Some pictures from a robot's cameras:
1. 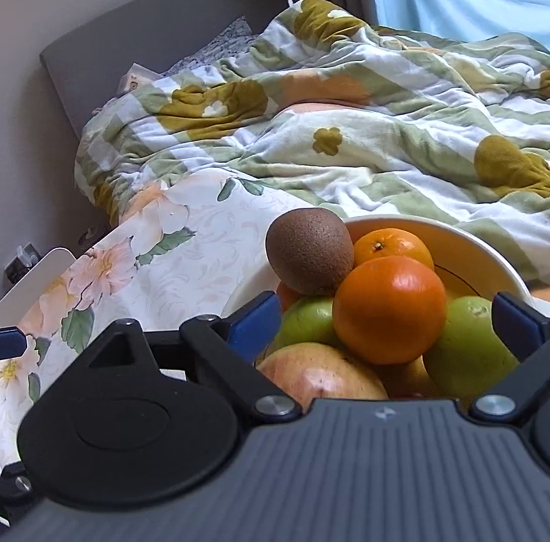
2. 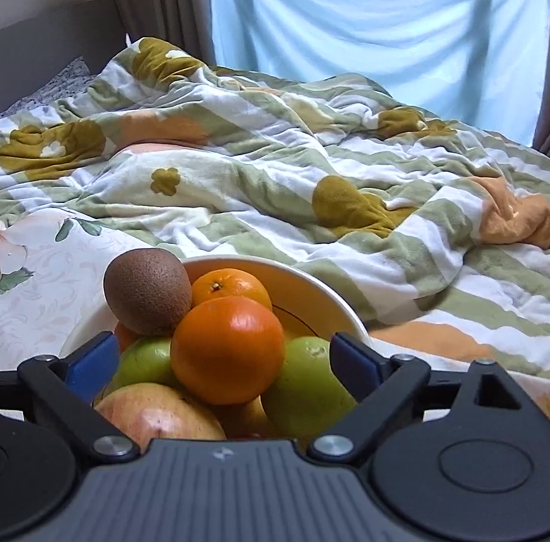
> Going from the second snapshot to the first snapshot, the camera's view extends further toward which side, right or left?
Left
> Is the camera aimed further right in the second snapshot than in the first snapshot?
Yes
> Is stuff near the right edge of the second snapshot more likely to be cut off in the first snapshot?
Yes
